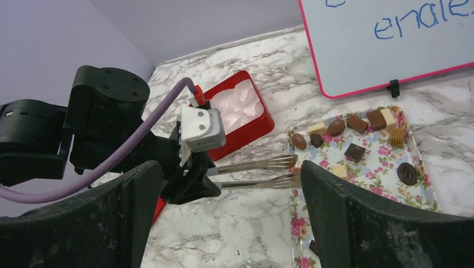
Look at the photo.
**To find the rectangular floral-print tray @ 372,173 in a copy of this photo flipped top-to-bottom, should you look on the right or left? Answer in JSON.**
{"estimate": "right"}

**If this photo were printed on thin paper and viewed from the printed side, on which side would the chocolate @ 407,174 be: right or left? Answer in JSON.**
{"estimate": "right"}

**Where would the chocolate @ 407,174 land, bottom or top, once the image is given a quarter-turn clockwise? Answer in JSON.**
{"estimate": "bottom"}

